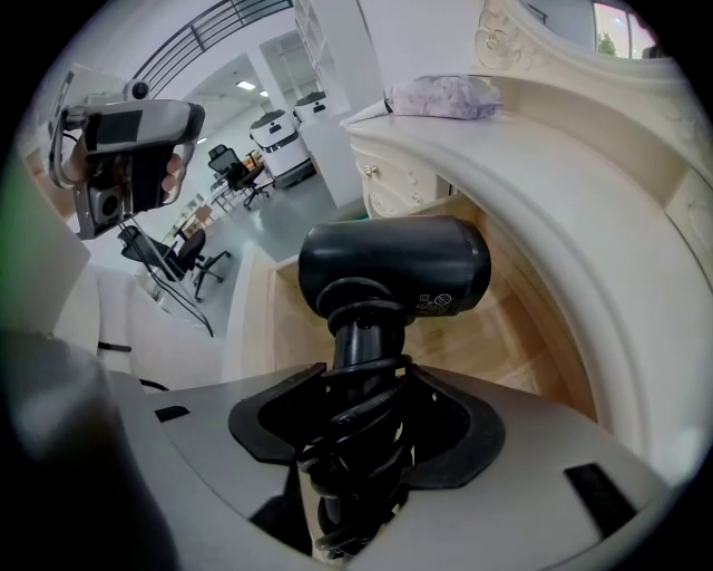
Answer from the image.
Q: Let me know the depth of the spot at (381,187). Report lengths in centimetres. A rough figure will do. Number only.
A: 34
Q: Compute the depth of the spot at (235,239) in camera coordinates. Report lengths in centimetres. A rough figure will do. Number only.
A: 171
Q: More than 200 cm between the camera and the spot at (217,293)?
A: Nope
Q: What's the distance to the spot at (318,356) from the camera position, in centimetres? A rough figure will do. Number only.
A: 18
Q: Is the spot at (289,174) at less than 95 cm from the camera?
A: Nope
